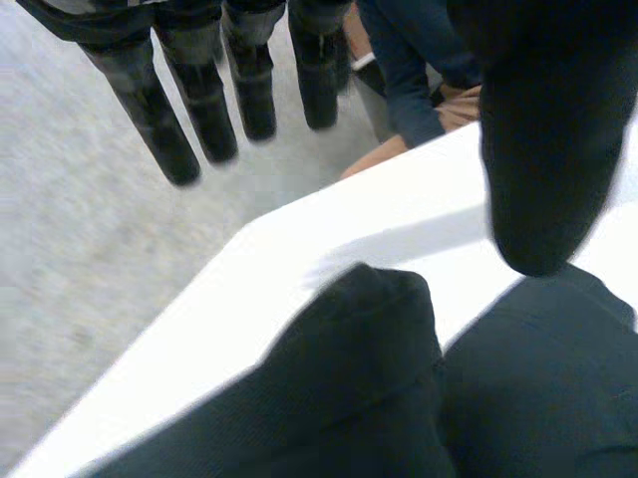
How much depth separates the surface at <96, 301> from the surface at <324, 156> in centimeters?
64.0 cm
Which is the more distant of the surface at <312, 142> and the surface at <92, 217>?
the surface at <312, 142>
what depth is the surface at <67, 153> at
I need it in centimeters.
70.2 cm
